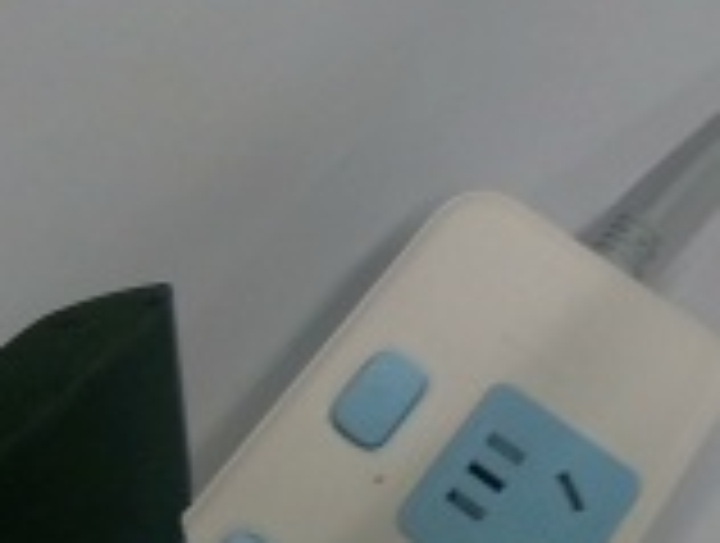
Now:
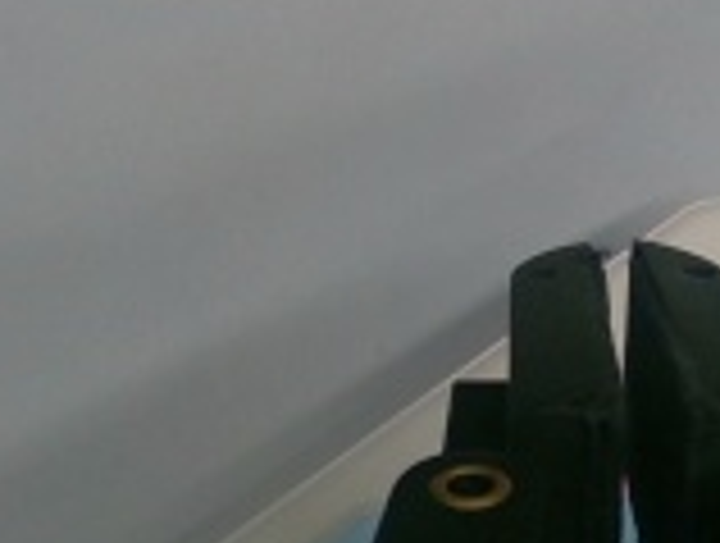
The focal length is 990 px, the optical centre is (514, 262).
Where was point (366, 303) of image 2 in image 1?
[211, 351]
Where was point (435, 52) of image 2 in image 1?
[218, 113]
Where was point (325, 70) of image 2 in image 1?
[127, 157]
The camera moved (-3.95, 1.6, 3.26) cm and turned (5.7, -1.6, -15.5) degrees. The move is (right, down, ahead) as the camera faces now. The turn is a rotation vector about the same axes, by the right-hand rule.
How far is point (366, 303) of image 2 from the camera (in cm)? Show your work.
Same point in image 1: (211, 351)
Lens distortion: small
Corrected for the turn = (211, 351) rotated by (-5.7, 1.6, 15.5) degrees = (212, 368)
Disparity in x = 212 − 366 = -154 px
Pixels from centre = 212 − 514 = -302 px
Depth = (focal length × move right − pixels from centre × move ahead) ÷ disparity = (990 × (-3.95) − (-302) × 3.26) ÷ (-154) = (-3910.5 − (-984.52)) ÷ (-154) = -2925.98 ÷ (-154) = 19.0 cm
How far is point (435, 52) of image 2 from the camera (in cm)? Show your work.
Same point in image 1: (218, 113)
Lens distortion: small
Corrected for the turn = (218, 113) rotated by (-5.7, 1.6, 15.5) degrees = (288, 144)
Disparity in x = 288 − 435 = -147 px
Pixels from centre = 288 − 514 = -226 px
Depth = (focal length × move right − pixels from centre × move ahead) ÷ disparity = (990 × (-3.95) − (-226) × 3.26) ÷ (-147) = (-3910.5 − (-736.76)) ÷ (-147) = -3173.74 ÷ (-147) = 21.6 cm
